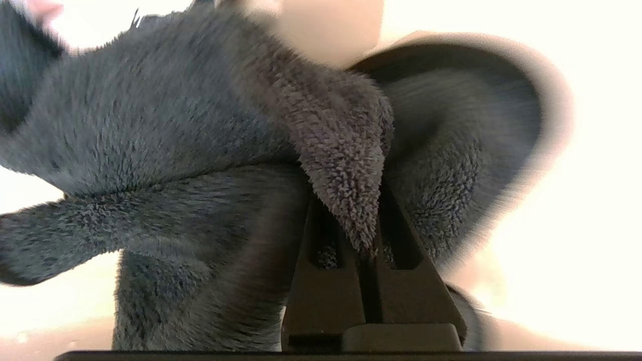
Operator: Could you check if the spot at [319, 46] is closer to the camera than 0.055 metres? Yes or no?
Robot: no
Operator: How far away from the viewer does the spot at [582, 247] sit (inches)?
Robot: about 5.9 inches
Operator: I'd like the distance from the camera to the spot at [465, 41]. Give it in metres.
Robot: about 0.121 metres
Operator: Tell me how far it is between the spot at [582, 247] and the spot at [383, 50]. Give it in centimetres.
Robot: about 12.9 centimetres
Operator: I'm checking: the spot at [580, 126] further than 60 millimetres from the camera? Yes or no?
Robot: yes
